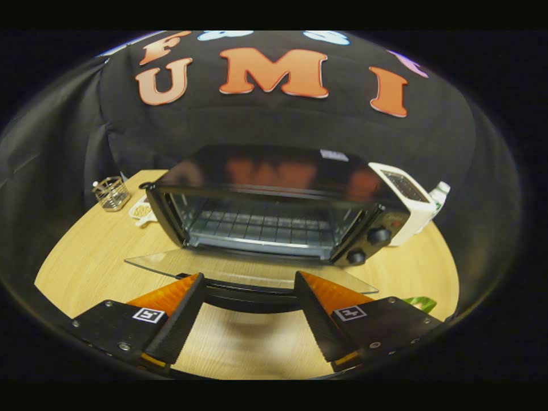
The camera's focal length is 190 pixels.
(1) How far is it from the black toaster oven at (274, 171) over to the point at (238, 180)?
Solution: Going straight from the black toaster oven at (274, 171) to the point at (238, 180) covers 6.1 cm.
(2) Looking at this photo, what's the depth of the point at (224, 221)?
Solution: The depth at the point at (224, 221) is 36.9 cm.
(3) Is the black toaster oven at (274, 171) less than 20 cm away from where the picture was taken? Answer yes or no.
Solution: No.
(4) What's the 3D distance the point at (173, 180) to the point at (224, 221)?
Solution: Going straight from the point at (173, 180) to the point at (224, 221) covers 15.4 cm.
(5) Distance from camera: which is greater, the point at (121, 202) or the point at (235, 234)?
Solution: From the camera's viewpoint, the farther of the point at (121, 202) and the point at (235, 234) is the point at (121, 202).
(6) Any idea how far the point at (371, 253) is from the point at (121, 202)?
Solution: distance from the point at (371, 253) to the point at (121, 202) is roughly 71.4 cm
